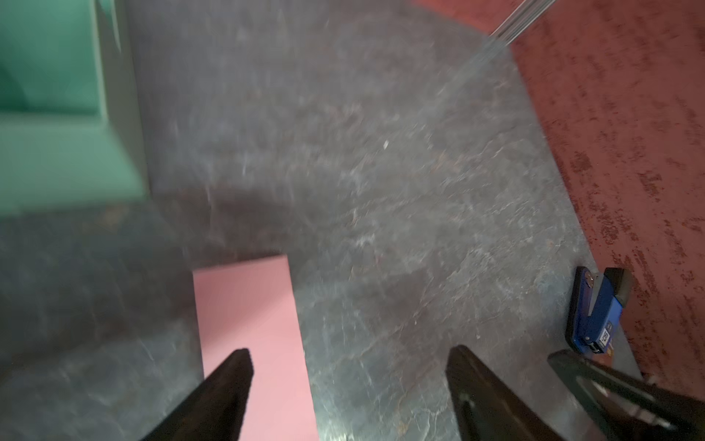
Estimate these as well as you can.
Input: From the fingertips, how far forward (along the gripper axis) is the paper at 248,324?
Output: 7.5cm
Input: Can you confirm the paper at 248,324 lies to the right of the end effector?
Output: no
